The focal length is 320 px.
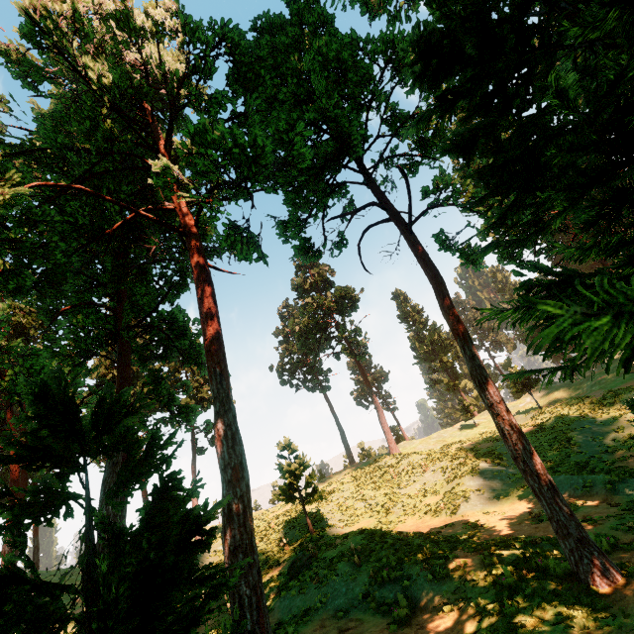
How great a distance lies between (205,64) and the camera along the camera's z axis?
37.7 ft

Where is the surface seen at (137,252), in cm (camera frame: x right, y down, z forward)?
(-819, -296, 1444)

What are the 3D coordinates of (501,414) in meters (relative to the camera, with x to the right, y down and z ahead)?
(5.15, 2.72, 8.83)

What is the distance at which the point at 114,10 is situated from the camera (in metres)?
10.3

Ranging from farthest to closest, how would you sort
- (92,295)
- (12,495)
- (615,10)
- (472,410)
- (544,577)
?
(472,410), (92,295), (544,577), (12,495), (615,10)

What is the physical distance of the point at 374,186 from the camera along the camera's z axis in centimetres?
1199

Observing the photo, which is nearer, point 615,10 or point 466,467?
point 615,10

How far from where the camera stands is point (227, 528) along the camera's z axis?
7.39m

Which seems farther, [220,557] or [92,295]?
[220,557]

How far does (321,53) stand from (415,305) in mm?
48678

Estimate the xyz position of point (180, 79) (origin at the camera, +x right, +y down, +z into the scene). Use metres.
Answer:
(-4.97, -8.65, 11.56)

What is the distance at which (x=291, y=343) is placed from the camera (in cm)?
5278

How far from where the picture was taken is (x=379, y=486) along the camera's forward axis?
25797 millimetres

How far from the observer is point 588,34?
261 cm

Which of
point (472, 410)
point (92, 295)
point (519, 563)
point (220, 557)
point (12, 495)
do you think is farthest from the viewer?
point (472, 410)

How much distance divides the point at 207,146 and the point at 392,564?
48.0 ft

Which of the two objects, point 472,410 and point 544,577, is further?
point 472,410

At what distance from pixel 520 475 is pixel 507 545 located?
984 centimetres

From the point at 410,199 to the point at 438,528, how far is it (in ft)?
52.3

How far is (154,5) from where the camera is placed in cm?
1766

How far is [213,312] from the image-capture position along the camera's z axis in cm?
987

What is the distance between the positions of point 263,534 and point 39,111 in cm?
2877

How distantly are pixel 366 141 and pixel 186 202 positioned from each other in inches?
272
